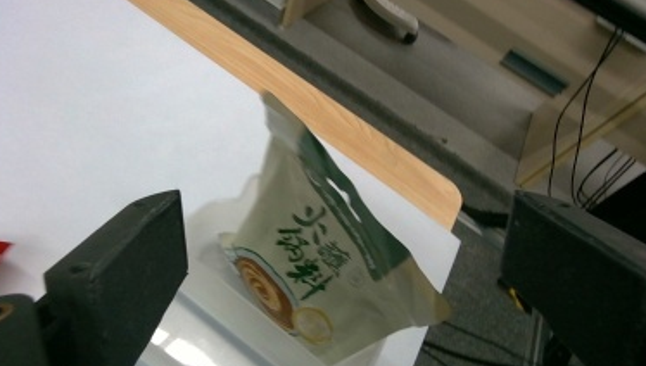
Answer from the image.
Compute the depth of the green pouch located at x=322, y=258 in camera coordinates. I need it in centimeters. Somewhere near 22.2 cm.
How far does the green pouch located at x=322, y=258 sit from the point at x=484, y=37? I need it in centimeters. Looks like 125.0 cm.
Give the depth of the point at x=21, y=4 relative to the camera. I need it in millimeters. Around 380 mm.
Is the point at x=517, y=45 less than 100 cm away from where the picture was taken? no
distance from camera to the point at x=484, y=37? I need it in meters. Looks like 1.230 m.
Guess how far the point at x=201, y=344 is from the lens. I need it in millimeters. Estimated at 261 mm.
